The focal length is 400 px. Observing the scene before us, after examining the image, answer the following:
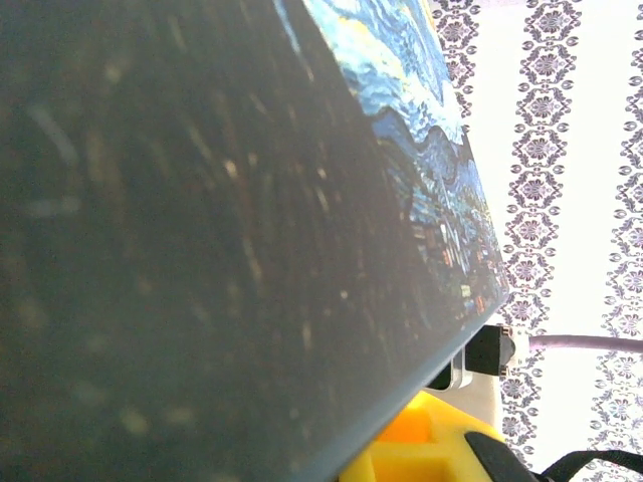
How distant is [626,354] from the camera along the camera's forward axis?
536 millimetres

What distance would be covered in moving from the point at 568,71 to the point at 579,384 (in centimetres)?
44.5

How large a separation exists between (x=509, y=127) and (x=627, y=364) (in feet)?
1.212

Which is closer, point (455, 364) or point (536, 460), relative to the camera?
point (455, 364)

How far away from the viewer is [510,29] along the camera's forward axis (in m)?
0.579

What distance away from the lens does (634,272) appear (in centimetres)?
53.1

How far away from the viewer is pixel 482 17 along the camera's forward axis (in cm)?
59.3

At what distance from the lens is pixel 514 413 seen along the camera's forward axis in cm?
59.0

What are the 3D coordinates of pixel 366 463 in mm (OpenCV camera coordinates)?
(7, 32, 57)

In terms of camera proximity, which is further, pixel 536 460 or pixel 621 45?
pixel 536 460

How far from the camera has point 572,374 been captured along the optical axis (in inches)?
22.09

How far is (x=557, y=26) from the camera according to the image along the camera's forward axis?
0.558 metres

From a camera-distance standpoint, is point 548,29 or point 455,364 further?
point 548,29

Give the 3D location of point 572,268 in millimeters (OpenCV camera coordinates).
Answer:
(367, 35, 558)

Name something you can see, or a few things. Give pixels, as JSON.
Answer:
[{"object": "tin", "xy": [231, 231]}]

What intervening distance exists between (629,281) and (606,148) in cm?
18.6

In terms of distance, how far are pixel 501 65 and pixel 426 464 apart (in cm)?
66.1

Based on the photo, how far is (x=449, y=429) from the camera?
0.212ft
